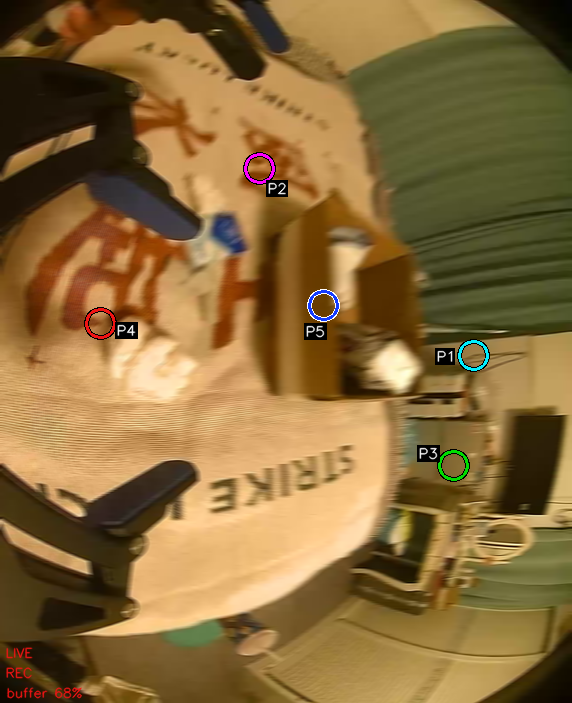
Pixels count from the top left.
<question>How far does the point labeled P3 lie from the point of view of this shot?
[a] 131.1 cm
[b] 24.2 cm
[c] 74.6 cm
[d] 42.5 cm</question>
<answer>[a]</answer>
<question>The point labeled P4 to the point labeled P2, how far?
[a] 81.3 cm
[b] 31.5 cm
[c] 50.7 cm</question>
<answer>[b]</answer>
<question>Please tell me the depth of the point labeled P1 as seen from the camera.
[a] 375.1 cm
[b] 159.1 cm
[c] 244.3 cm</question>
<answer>[b]</answer>
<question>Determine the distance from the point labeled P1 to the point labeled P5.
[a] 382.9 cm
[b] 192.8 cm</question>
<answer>[b]</answer>
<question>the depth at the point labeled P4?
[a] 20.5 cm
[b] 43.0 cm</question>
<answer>[a]</answer>
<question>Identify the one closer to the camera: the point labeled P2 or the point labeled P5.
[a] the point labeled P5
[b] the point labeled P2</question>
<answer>[a]</answer>
